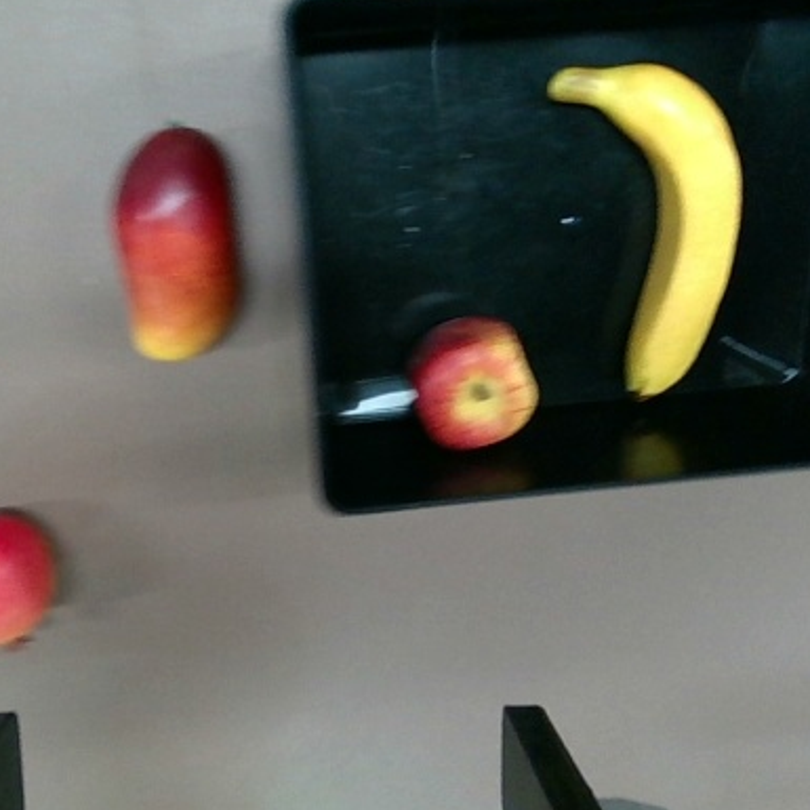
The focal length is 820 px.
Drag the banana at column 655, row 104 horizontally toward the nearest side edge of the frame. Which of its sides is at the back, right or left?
left
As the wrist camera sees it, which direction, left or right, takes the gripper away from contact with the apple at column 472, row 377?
left
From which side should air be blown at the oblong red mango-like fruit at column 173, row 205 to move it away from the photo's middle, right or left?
right
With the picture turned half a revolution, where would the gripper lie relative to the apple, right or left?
right
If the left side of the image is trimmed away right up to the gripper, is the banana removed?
no
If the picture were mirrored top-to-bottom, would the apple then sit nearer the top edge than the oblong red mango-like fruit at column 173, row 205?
yes
